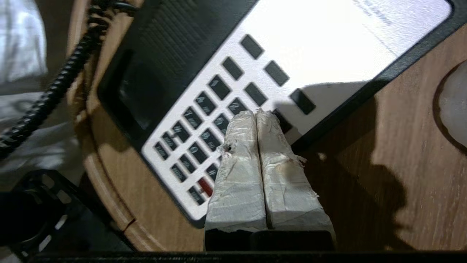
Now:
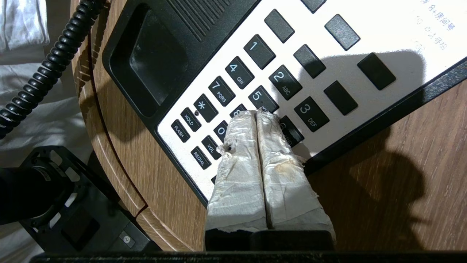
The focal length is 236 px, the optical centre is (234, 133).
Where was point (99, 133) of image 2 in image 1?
[91, 154]
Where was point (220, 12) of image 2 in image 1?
[190, 57]
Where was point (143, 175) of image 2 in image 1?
[132, 191]
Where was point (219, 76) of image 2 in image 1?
[190, 106]
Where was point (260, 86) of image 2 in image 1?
[222, 113]
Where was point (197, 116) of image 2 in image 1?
[175, 138]
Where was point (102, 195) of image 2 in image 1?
[92, 215]
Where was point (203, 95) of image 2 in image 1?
[179, 121]
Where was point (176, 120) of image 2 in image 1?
[158, 142]
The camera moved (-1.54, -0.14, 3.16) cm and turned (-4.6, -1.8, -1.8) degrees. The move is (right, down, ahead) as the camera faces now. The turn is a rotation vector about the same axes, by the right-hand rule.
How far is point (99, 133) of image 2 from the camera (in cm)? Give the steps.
Same point in image 1: (91, 154)
Lens distortion: small
With the camera's turn undone = (91, 154) rotated by (4.6, 1.8, 1.8) degrees = (101, 131)
Disparity in x = 101 - 99 = 2 px, too small to triangulate
Depth by eye ~ 22.5 cm
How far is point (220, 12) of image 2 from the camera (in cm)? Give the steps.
Same point in image 1: (190, 57)
Lens distortion: small
With the camera's turn undone = (190, 57) rotated by (4.6, 1.8, 1.8) degrees = (199, 35)
Disparity in y = 35 - 12 = 23 px
Pixels from centre = 35 - 133 = -98 px
Depth = (focal length * move down - pixels from centre * move ahead) / disparity = (236 * (-0.14) - (-98) * 3.16) / 23 = (-33.04 - (-309.68)) / 23 = 276.64 / 23 = 12.0 cm
